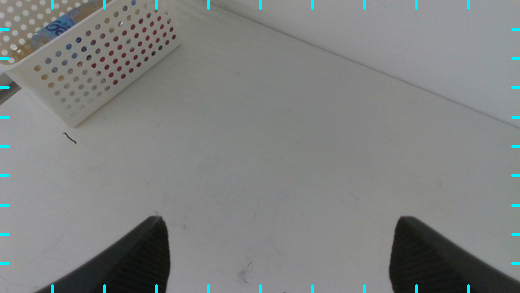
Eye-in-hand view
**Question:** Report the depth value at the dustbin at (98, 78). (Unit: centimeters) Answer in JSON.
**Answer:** {"answer_cm": 52.1}

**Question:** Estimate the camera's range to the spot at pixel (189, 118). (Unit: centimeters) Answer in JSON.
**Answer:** {"answer_cm": 54.4}

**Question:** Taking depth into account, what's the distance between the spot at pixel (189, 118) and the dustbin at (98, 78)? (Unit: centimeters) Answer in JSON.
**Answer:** {"answer_cm": 13.8}

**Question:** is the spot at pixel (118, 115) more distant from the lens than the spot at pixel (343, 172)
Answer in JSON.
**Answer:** {"answer": true}

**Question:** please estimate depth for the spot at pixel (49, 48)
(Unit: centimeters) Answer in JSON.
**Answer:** {"answer_cm": 43.2}

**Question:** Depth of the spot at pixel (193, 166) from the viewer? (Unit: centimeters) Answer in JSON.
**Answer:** {"answer_cm": 49.7}

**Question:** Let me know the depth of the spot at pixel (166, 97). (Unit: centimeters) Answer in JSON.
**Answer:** {"answer_cm": 57.0}

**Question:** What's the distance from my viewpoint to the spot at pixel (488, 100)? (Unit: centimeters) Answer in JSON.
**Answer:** {"answer_cm": 50.6}

